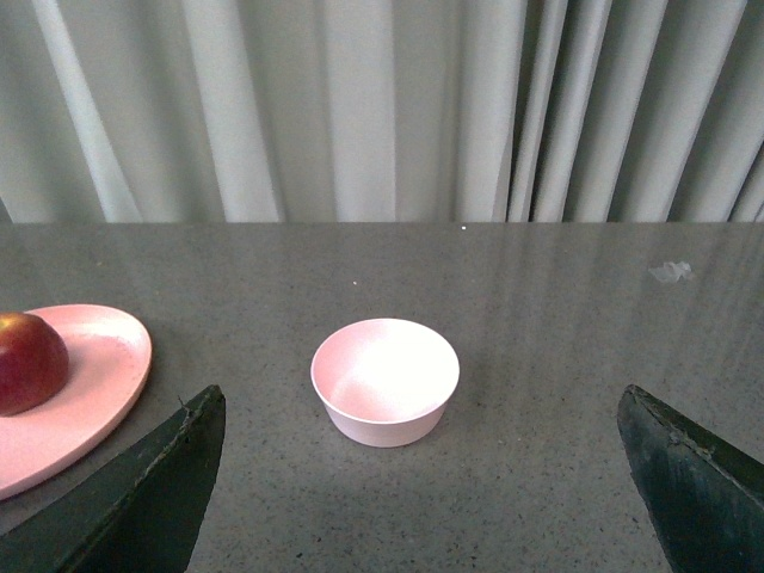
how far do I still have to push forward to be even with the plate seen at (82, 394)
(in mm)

Approx. 236 mm.

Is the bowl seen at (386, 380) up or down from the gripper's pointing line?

Down.

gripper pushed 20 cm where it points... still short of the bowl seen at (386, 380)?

Yes.

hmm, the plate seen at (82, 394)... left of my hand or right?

Left.

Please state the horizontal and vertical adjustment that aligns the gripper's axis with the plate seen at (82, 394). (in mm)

Left 272 mm; down 215 mm.

